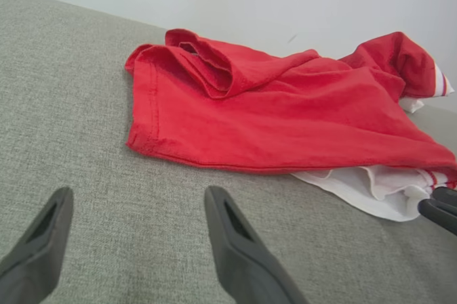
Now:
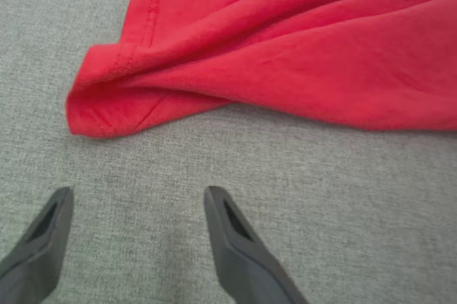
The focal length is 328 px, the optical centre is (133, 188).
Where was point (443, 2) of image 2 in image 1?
[336, 96]
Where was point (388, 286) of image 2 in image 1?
out of view
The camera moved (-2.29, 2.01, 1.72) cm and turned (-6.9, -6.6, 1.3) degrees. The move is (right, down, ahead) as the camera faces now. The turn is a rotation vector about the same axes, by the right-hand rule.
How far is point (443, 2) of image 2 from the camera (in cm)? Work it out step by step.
In image 1: (336, 96)
Lens distortion: too large to triangulate
Depth by eye ≈ 20.1 cm
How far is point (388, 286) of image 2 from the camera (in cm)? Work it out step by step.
In image 1: out of view, so can't triangulate
Depth by eye ≈ 12.6 cm
